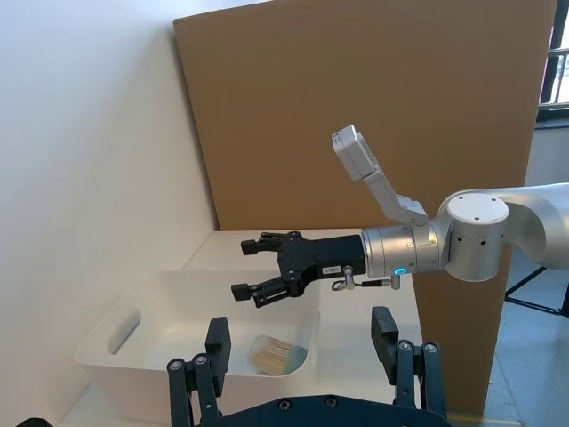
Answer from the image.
depth reading for the brown cardboard wall seen at (356, 107): 29in
the white box seen at (134, 355) z distance from camera: 21in
point (351, 382) camera depth: 19in
estimated depth of point (289, 202): 34in
